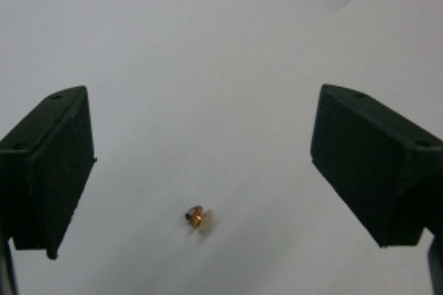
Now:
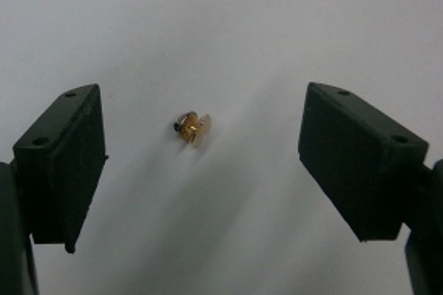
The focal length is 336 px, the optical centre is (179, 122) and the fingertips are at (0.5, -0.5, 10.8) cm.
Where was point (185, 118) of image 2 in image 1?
[194, 210]
